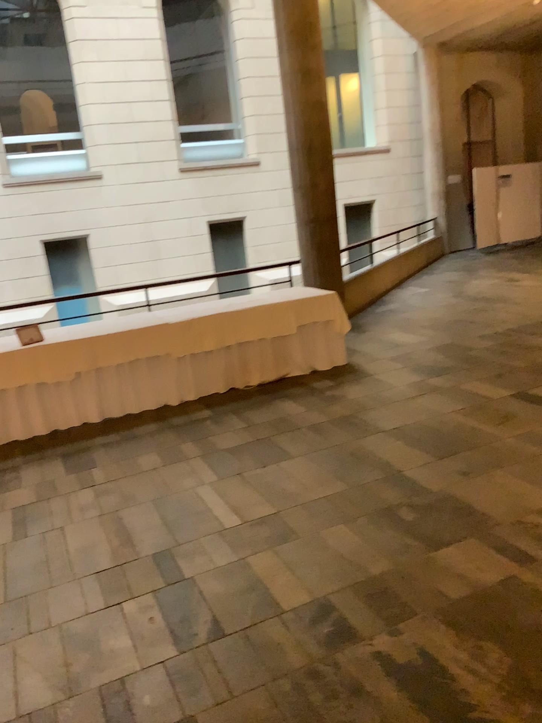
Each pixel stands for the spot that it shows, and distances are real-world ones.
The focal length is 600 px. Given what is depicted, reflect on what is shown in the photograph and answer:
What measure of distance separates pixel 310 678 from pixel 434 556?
0.85 meters

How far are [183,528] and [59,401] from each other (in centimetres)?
229

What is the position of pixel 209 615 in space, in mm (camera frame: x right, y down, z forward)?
(-245, 1057, 2430)

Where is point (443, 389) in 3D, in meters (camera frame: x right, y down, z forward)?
(1.38, 0.29, 4.78)

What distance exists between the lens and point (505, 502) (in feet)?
9.84

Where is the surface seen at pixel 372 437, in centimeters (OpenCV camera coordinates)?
(69, 57, 405)

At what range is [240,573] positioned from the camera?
2.69 m

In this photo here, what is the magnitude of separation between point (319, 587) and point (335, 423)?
1942 mm

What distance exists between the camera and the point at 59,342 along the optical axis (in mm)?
4965

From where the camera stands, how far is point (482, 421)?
4090 mm

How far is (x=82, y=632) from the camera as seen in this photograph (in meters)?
2.42

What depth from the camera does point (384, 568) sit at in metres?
2.60

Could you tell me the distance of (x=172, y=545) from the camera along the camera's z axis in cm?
299

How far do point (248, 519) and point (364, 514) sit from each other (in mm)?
602

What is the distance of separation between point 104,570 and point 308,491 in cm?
117

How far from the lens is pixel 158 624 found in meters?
2.41

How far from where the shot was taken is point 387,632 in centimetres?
221

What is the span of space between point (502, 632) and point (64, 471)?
9.78 ft
